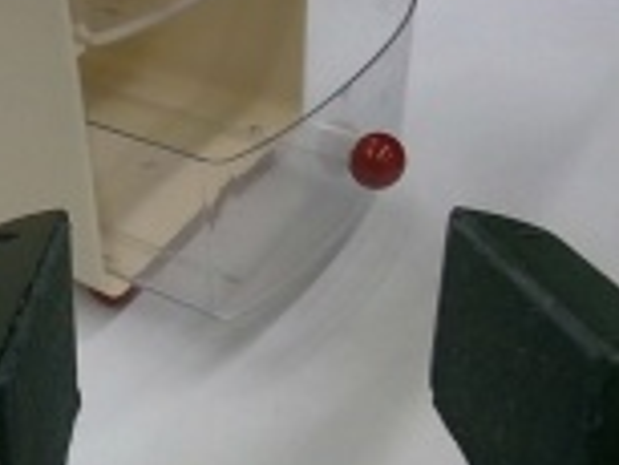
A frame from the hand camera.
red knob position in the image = (x=382, y=159)
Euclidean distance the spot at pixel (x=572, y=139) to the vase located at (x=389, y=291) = vase not visible
